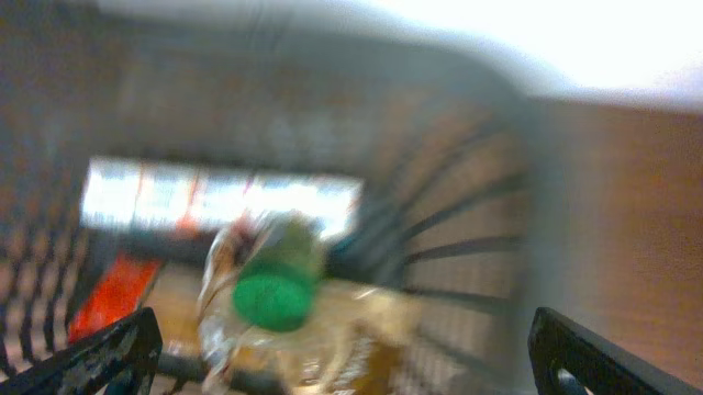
[request] Which object, pixel column 395, row 236 or the green-capped bottle at column 272, row 295, has more distance to the camera?
[A] pixel column 395, row 236
[B] the green-capped bottle at column 272, row 295
[reply] A
[request] What is the direct line distance between pixel column 465, row 356 and the green-capped bottle at column 272, row 295?
[A] 11.8 centimeters
[B] 25.2 centimeters
[C] 5.5 centimeters
[D] 53.7 centimeters
[reply] B
[request] Which has the lower depth value, pixel column 70, row 22 or pixel column 465, row 356?
[A] pixel column 70, row 22
[B] pixel column 465, row 356
[reply] B
[request] Pixel column 232, row 311 is how far from the camera?
[A] 15.5 centimeters
[B] 30.7 centimeters
[reply] B
[request] How far off is pixel column 392, row 102 from whoever took this picture?
[A] 48.5 centimeters
[B] 195.2 centimeters
[C] 97.3 centimeters
[reply] A
[request] For this image, determine the depth of pixel column 573, row 217.
[A] 27.4 centimeters
[B] 44.8 centimeters
[reply] B
[request] What's the straight distance from pixel column 232, row 311 over to pixel column 70, row 22?
[A] 18.1 centimeters
[B] 50.5 centimeters
[C] 25.4 centimeters
[D] 35.8 centimeters
[reply] B
[request] What depth does the camera see pixel column 40, row 329 at?
[A] 157.7 centimeters
[B] 100.9 centimeters
[C] 64.5 centimeters
[D] 41.3 centimeters
[reply] D
